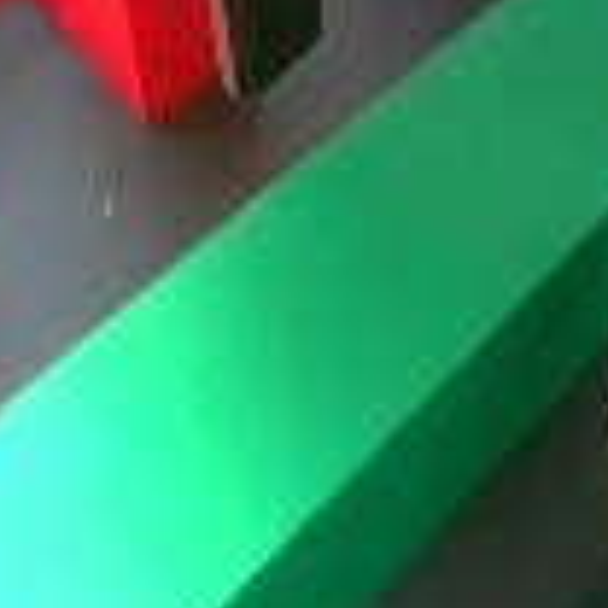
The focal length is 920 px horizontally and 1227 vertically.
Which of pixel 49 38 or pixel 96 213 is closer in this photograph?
pixel 96 213

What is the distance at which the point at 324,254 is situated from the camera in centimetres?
13.7

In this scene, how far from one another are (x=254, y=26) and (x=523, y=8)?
0.047 meters

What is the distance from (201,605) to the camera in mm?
111

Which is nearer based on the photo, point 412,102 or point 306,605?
point 306,605

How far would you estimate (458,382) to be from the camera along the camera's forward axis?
12.9 centimetres

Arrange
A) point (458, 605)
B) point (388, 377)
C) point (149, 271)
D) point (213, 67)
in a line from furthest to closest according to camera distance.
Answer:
point (213, 67) → point (149, 271) → point (458, 605) → point (388, 377)

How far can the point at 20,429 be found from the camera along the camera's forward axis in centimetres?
12.4

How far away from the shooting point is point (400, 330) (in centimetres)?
13.0

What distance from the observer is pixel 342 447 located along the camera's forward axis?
0.396 feet

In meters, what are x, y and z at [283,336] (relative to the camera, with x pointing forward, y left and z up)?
(0.130, 0.003, -0.004)

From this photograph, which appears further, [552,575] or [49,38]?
[49,38]

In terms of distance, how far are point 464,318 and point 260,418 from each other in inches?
1.23

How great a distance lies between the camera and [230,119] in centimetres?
20.4

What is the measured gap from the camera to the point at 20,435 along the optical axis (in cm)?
12.4

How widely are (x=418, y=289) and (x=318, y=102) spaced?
0.080 metres

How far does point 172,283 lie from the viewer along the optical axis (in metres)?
0.135

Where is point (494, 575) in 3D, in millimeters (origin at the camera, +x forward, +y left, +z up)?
(150, -32, -35)

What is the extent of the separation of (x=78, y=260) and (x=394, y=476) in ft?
0.276

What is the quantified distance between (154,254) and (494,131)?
0.073m

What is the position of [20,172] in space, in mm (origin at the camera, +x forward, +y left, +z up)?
(198, 58, 20)

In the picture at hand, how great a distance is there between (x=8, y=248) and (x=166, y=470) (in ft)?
0.272

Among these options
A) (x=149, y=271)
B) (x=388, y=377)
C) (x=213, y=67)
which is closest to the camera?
(x=388, y=377)
